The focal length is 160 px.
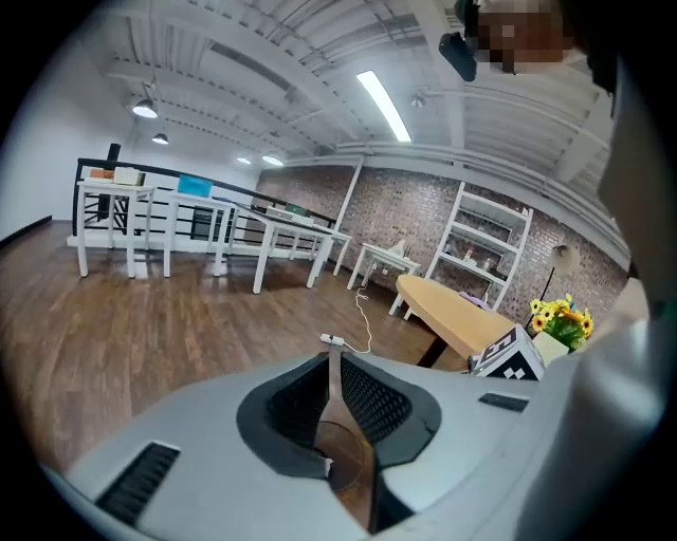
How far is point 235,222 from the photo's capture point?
194.9 cm

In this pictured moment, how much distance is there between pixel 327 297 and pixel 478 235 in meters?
1.985

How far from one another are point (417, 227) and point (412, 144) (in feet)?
4.602

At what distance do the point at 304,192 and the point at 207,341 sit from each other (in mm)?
4496

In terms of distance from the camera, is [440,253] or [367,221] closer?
[440,253]

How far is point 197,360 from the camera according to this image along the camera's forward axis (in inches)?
24.47

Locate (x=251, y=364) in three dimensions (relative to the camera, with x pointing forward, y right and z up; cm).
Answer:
(76.8, -47.6, -52.7)

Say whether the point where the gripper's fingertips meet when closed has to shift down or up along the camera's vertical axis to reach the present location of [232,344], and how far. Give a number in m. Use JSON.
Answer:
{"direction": "down", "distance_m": 0.402}

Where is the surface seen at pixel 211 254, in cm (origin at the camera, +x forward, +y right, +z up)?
(185.1, -169.0, 22.4)

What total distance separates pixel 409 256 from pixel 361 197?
1.628 meters

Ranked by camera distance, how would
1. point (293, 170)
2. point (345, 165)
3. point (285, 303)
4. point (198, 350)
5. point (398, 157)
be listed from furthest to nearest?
point (293, 170), point (345, 165), point (398, 157), point (285, 303), point (198, 350)

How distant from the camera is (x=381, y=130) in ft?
7.943

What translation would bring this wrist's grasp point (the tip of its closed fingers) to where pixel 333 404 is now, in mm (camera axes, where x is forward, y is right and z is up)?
(597, -19, -657)

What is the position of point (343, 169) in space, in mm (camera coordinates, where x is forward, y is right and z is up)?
(3533, 179, 2470)

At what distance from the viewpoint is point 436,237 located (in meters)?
2.366

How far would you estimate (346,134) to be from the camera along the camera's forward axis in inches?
114.79

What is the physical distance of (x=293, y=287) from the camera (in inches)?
73.30

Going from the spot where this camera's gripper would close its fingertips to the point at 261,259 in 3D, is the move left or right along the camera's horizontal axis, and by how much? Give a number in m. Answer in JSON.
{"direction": "left", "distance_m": 0.671}

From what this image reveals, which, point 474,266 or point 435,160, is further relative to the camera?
point 435,160

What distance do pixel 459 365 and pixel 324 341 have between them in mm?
1431

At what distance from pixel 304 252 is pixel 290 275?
3.690ft

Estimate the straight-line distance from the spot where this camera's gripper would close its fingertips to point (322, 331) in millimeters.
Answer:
1265

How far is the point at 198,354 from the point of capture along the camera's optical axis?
65.7 cm

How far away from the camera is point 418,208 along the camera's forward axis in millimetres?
2533

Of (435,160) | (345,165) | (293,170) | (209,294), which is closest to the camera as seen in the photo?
(209,294)

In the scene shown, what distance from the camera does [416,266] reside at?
1947mm

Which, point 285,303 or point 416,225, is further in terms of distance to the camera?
point 416,225
